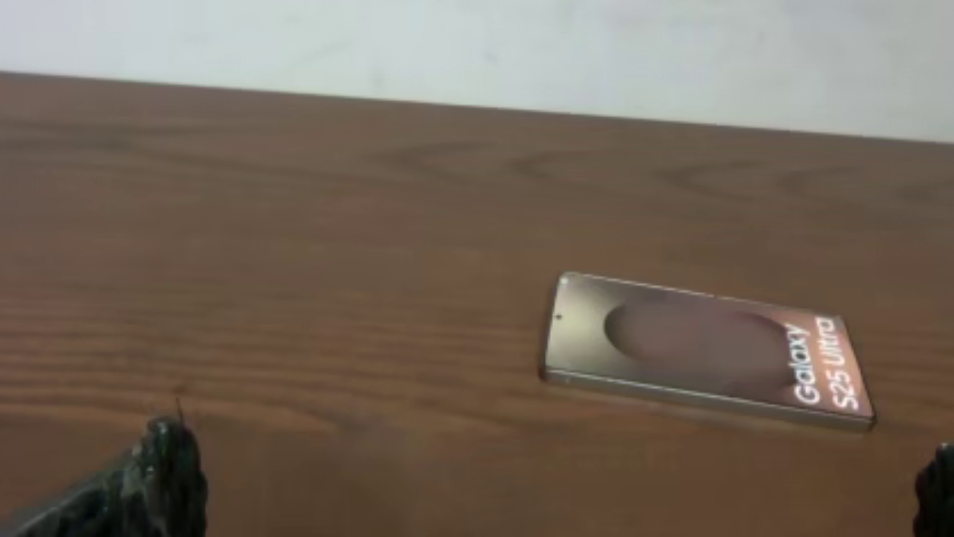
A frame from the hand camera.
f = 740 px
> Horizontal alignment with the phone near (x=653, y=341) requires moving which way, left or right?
right
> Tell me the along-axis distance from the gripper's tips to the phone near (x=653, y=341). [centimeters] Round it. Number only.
24
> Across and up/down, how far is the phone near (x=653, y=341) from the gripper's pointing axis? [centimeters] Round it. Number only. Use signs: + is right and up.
[4, -14]
